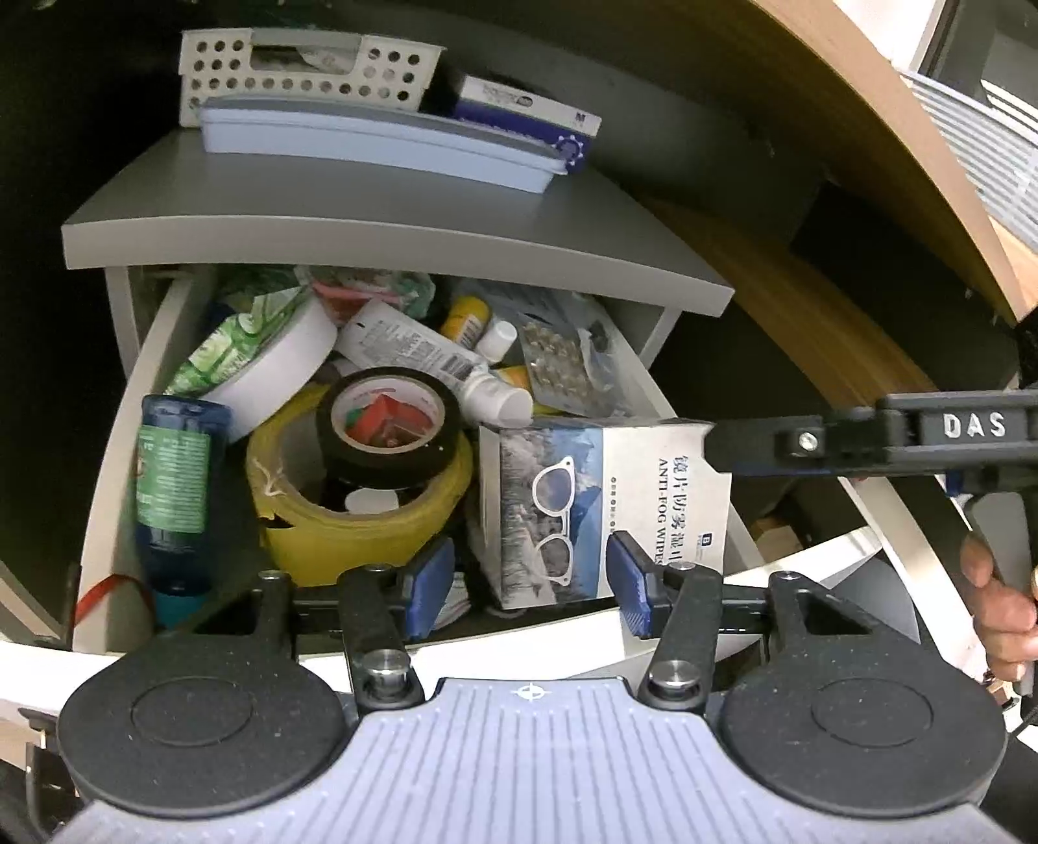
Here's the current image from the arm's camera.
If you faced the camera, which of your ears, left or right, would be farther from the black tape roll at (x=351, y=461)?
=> Left
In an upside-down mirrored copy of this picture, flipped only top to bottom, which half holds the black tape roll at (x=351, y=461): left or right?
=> Left
